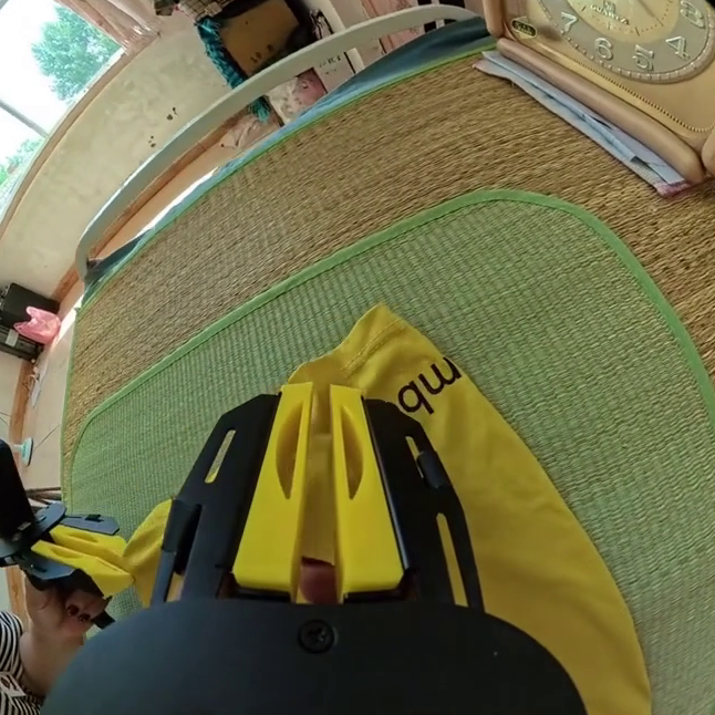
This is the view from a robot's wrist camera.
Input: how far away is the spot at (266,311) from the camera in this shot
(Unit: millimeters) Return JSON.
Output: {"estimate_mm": 304}
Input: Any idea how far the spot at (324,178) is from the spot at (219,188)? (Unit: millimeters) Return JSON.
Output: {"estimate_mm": 216}
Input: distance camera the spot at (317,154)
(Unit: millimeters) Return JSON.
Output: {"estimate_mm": 382}
